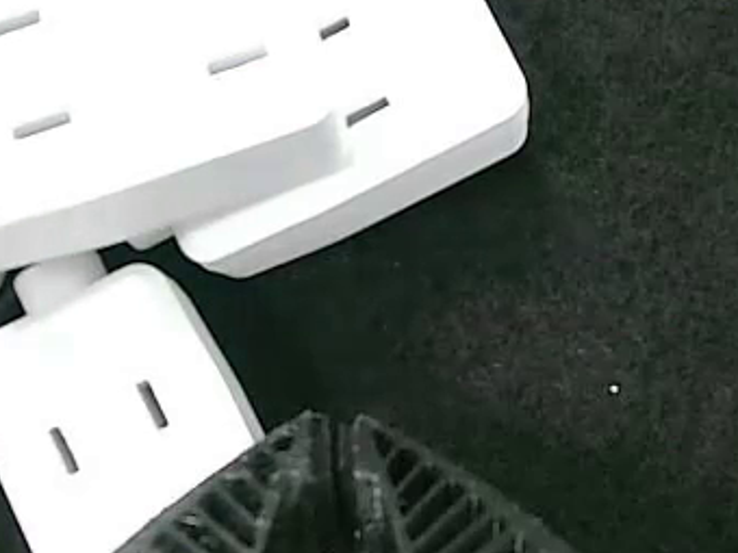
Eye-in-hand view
In this image, the depth of the outlet sockets near (118, 70) is roughly 11.7 centimetres.
The distance of the surface at (48, 213) from the outlet sockets near (118, 70) is about 1.9 centimetres.
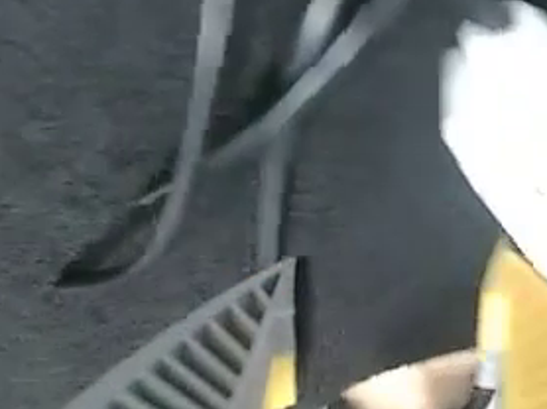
In this image, the depth of the surface at (516, 79) is roughly 13.6 centimetres.
The distance of the surface at (502, 292) from the surface at (516, 79) is about 3.7 centimetres.
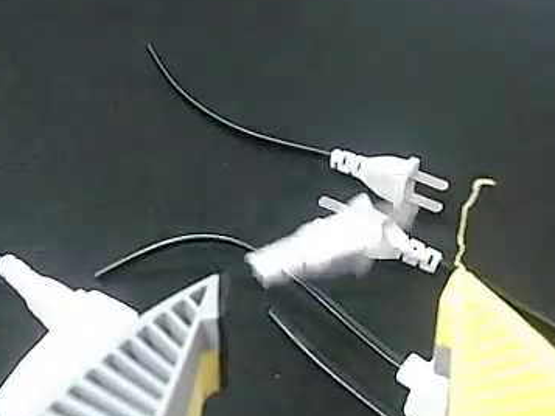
In this image, the depth of the surface at (178, 135) is roughly 34.0 centimetres.
The distance of the surface at (47, 76) from the surface at (251, 314) is about 17.9 centimetres.
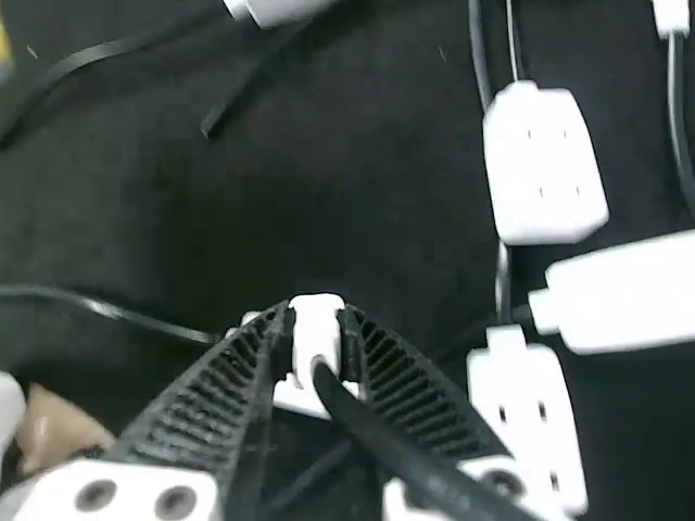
In this image, the depth of the surface at (313, 277) is roughly 19.1 centimetres.
The distance of the small plug near (316, 338) from the surface at (65, 294) is about 14.5 centimetres.
